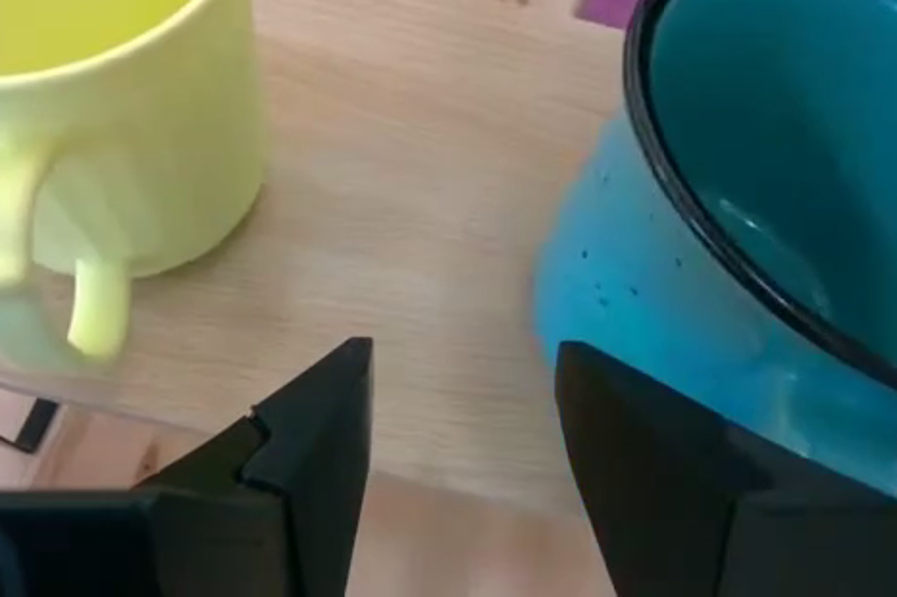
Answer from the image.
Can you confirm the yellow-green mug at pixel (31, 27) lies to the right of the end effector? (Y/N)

N

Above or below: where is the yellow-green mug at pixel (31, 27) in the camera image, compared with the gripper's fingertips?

above

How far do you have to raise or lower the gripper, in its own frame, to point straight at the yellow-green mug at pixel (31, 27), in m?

up: 0.056 m

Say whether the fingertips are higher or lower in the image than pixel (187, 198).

lower

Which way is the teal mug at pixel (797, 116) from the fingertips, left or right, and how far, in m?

right: 0.094 m

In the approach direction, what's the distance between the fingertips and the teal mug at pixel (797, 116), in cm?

7.4 cm

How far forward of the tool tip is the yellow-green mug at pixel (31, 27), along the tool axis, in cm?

8.5 cm

